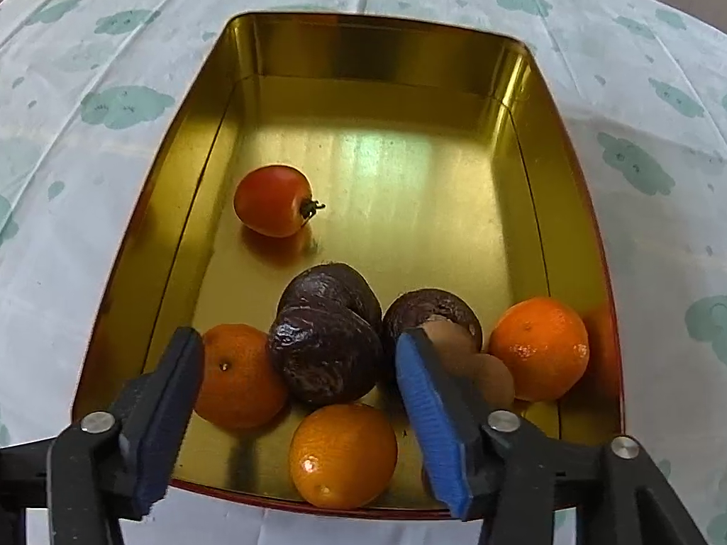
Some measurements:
> If the picture were flipped upside down, would the dark brown wrinkled fruit at (324, 349) be above the red tomato at (273, 202)?
Yes
> With scissors working up from the picture's bottom, which of the dark brown wrinkled fruit at (324, 349) or the red tomato at (273, 202) do they reach first?
The dark brown wrinkled fruit
